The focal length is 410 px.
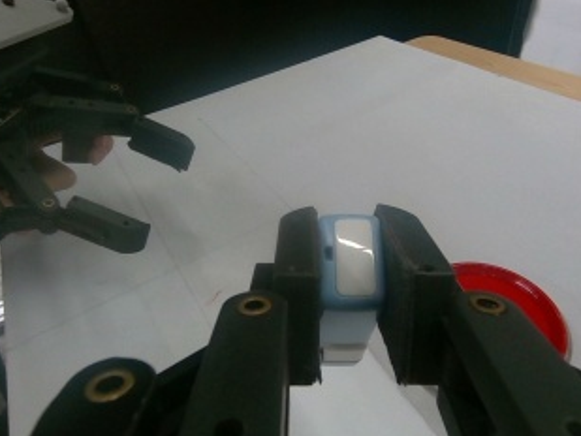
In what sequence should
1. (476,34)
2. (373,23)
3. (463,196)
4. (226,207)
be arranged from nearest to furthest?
(463,196)
(226,207)
(373,23)
(476,34)

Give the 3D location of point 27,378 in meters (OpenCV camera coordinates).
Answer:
(-0.145, 0.089, 0.232)

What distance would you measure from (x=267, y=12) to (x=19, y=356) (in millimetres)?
1034

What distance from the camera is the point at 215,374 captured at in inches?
2.17

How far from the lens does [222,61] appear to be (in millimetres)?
1107

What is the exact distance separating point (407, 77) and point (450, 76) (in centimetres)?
4.7

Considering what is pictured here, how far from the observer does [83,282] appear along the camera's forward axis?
282 millimetres

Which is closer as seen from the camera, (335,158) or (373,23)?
(335,158)

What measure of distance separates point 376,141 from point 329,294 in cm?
29.9

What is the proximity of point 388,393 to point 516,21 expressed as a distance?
150.9cm

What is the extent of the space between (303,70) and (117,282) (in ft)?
1.130

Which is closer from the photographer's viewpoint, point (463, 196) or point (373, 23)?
point (463, 196)

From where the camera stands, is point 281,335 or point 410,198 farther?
point 410,198

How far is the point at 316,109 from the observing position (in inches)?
16.75

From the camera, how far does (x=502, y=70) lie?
0.484 m

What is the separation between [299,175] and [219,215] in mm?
75

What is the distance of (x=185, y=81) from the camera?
3.641 feet

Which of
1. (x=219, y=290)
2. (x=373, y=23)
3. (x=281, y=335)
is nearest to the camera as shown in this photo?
(x=281, y=335)

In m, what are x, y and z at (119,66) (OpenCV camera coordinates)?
(-0.431, -0.383, 1.048)

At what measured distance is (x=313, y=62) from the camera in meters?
0.519

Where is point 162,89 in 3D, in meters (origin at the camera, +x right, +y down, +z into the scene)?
(-0.340, -0.345, 1.107)

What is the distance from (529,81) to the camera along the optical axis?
1.487ft

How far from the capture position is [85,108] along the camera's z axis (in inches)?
9.68
